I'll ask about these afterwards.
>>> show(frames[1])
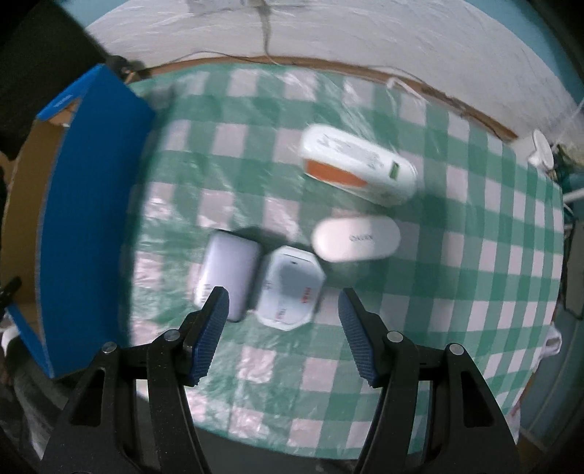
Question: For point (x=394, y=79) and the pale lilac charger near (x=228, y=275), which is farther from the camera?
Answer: point (x=394, y=79)

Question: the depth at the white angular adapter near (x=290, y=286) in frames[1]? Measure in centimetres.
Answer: around 17.9 centimeters

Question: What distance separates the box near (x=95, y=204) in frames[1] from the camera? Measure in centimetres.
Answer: around 16.4 centimeters

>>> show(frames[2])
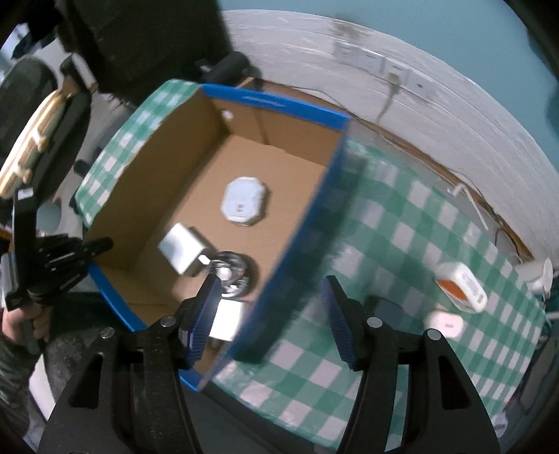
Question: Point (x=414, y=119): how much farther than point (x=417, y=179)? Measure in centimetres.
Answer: around 29.7 centimeters

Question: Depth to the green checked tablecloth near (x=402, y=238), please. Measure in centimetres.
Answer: around 25.7 centimeters

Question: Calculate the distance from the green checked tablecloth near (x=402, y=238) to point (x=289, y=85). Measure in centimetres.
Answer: around 86.2 centimeters

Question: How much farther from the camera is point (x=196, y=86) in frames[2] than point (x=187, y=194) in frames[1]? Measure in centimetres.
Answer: 20.4 centimeters

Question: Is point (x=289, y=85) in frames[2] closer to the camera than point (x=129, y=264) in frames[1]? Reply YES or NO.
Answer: NO

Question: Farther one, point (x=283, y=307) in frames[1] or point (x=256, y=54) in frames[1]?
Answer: point (x=256, y=54) in frames[1]

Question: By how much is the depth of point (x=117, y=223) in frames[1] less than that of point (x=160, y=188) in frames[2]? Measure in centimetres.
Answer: 9.7 centimeters

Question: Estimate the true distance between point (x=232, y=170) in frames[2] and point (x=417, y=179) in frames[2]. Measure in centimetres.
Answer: around 29.1 centimeters

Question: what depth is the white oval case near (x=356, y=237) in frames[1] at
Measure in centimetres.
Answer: around 17.3 centimeters

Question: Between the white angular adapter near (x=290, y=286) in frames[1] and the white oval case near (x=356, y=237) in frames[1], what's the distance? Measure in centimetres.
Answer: around 6.6 centimeters

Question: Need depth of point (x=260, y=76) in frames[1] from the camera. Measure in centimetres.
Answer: around 19.6 centimeters

